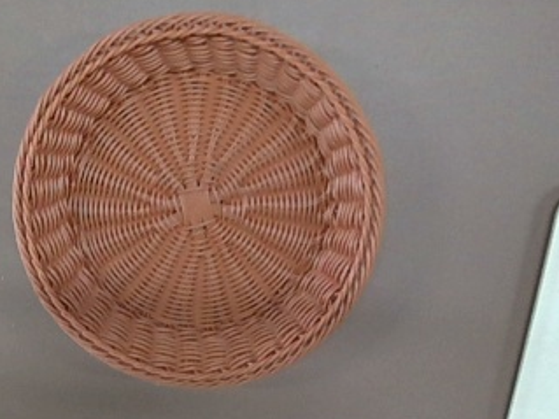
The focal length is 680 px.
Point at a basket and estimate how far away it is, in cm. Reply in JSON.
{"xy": [200, 177], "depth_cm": 57.6}
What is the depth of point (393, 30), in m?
0.551
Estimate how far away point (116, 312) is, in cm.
59.1
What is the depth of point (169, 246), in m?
0.589
